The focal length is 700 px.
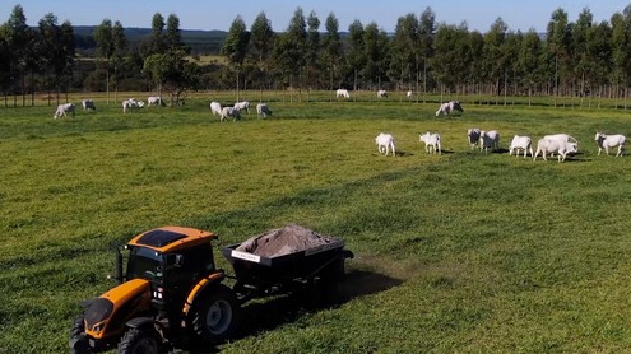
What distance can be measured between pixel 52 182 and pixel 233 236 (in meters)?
10.9

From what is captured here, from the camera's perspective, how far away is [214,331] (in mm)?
10922

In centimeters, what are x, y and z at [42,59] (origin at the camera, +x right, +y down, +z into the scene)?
(-2927, -1264, 7570)

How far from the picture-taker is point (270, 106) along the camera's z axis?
6491 cm

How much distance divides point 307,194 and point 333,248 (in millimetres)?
10162

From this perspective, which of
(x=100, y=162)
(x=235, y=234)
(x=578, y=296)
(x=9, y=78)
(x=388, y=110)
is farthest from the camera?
(x=9, y=78)

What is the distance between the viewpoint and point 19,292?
13.5 metres

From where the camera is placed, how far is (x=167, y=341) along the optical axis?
34.5ft

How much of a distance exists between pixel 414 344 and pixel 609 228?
9.78m

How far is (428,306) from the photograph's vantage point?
41.4 feet

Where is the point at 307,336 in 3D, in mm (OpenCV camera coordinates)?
(-122, 2562, 11088)

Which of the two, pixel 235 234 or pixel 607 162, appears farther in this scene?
pixel 607 162

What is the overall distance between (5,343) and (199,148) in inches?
945

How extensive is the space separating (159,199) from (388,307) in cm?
1170

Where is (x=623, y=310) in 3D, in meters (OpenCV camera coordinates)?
(5.52, 2.38, 12.27)

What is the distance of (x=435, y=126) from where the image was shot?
46.6 metres

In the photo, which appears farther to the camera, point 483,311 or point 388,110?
point 388,110

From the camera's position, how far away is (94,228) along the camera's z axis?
1855 cm

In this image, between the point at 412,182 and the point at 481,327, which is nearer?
the point at 481,327

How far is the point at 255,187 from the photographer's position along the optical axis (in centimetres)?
2438

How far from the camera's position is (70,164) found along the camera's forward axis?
29483mm

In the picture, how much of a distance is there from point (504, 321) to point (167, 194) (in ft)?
46.4

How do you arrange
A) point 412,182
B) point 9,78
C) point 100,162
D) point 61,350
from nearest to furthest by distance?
point 61,350, point 412,182, point 100,162, point 9,78
